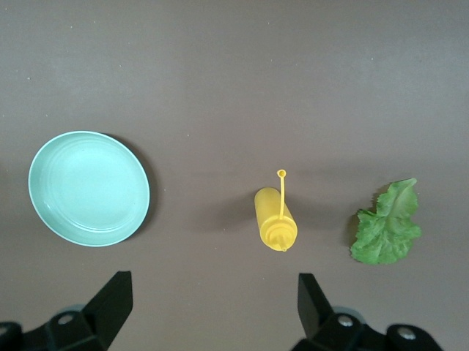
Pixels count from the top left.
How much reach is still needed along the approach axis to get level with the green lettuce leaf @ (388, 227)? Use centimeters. Something like 32.5 cm.
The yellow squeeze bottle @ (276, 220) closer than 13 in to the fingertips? yes
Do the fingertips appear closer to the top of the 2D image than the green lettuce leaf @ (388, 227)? No.
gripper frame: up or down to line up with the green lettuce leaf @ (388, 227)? You'd move down.
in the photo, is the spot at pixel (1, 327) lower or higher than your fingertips In the photo, the spot at pixel (1, 327) appears lower than the fingertips.
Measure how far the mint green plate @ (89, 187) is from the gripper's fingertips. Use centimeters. 40.3 cm in a straight line.
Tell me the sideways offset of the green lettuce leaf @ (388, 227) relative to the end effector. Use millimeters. 281 mm to the right, more or less.
